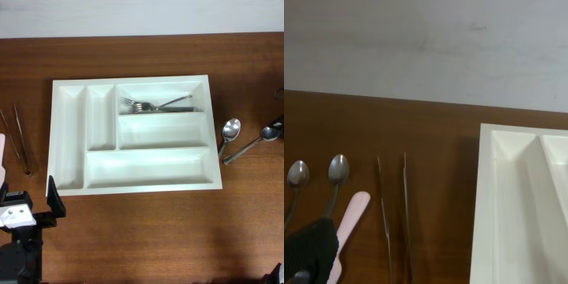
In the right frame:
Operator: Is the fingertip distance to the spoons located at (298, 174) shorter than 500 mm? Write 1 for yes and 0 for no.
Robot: 1
